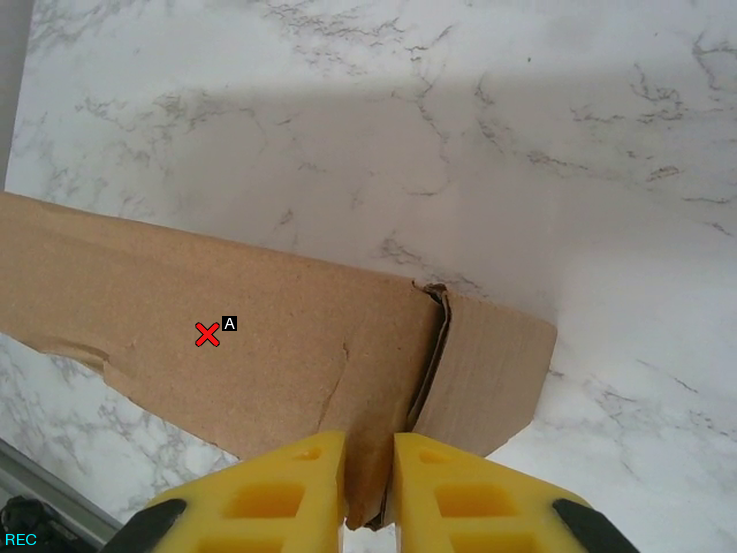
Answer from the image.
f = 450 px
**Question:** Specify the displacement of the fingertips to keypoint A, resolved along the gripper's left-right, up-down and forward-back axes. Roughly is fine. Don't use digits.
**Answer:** Left forty-four millimetres, up seven millimetres, forward thirty-five millimetres.

